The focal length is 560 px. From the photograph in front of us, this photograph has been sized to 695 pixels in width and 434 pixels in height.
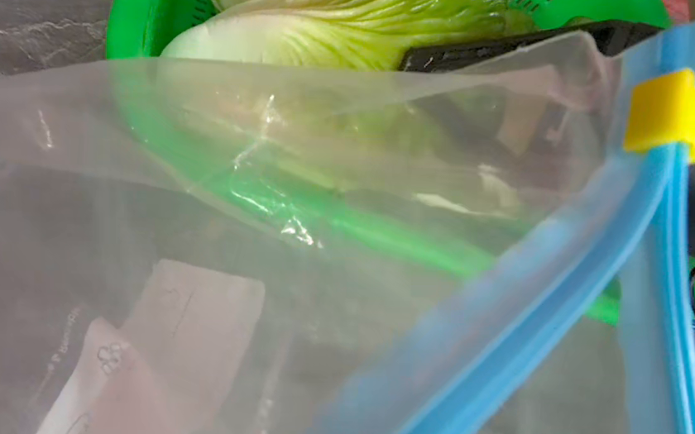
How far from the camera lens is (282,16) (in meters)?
0.281

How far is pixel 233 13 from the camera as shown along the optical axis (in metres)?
0.281

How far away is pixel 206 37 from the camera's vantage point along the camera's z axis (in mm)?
273

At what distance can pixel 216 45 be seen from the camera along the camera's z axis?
27.5cm

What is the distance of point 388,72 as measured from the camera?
0.295m

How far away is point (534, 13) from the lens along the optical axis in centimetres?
48.3

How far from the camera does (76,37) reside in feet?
1.025

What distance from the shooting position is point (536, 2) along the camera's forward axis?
47.5 cm
